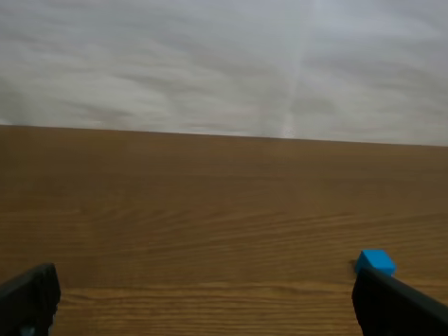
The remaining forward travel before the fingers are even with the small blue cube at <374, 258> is 0.195m.
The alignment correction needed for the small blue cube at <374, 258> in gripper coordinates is 0.174m right and 0.159m down.
